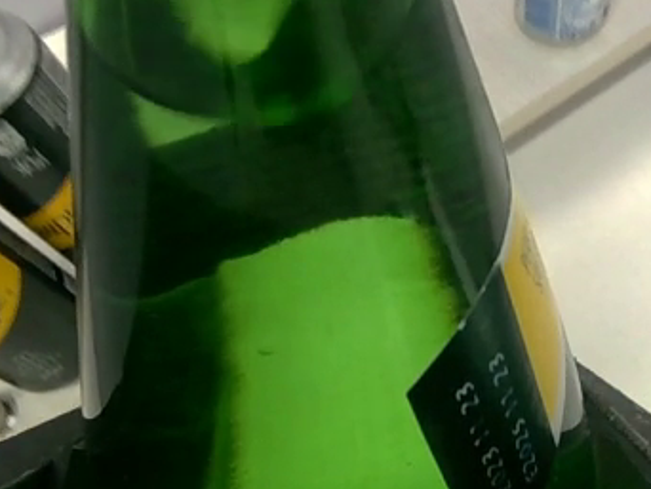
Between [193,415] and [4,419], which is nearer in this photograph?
[193,415]

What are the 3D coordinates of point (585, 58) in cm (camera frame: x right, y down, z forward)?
(14.3, -10.3, 40.2)

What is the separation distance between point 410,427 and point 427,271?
0.02 meters

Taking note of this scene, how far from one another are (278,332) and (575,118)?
430mm

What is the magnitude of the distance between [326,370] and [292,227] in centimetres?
1.4

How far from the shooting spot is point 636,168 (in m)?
0.43

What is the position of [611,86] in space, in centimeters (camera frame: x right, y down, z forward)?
(18.5, -10.2, 46.7)

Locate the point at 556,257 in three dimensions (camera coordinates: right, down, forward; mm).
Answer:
(134, 8, 419)

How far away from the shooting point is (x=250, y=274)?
7.3 centimetres

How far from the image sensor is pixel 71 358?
35.2 centimetres

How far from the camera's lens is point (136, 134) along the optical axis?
7.2cm

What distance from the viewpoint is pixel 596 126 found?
0.46 m

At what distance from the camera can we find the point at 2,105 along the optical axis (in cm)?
26.7

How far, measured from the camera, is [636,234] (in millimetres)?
415

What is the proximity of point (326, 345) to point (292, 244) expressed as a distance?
0.01m

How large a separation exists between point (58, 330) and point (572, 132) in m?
0.32

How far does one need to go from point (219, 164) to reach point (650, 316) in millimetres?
373

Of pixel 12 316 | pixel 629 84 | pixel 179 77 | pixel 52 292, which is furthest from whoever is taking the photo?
pixel 629 84

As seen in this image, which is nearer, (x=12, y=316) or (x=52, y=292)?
(x=12, y=316)

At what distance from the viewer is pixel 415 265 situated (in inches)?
2.95

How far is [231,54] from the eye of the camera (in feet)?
0.23

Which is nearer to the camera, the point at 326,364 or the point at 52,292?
the point at 326,364

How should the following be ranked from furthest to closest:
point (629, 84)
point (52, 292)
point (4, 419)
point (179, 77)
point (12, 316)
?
point (629, 84)
point (4, 419)
point (52, 292)
point (12, 316)
point (179, 77)
